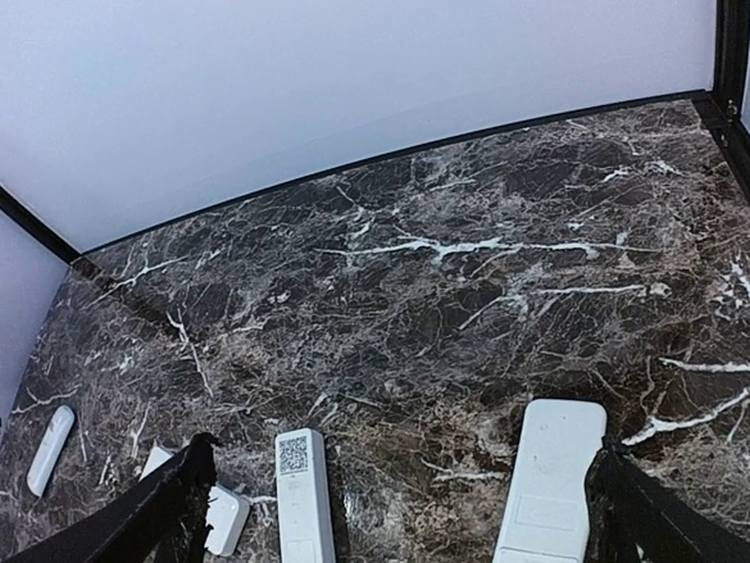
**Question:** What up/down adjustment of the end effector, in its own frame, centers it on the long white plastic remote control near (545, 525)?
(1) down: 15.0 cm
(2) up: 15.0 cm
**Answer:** (1) down: 15.0 cm

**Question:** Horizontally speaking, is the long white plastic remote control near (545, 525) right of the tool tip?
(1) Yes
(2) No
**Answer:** (1) Yes

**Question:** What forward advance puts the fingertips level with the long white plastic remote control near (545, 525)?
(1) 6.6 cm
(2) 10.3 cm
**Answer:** (1) 6.6 cm

